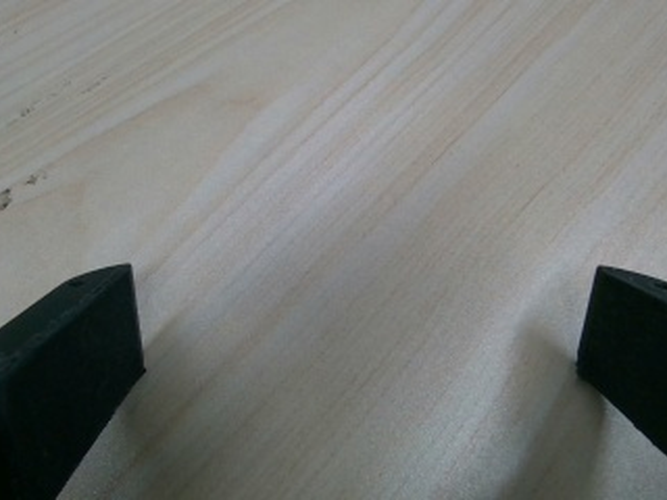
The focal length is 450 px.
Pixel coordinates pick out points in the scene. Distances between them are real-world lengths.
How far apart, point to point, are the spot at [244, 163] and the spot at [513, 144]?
about 7.5 centimetres
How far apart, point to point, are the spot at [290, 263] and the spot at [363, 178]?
about 3.1 centimetres
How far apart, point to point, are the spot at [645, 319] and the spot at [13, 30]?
about 18.9 centimetres
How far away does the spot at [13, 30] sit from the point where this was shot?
about 14.3 centimetres
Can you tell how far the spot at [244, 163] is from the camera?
about 12.2 centimetres
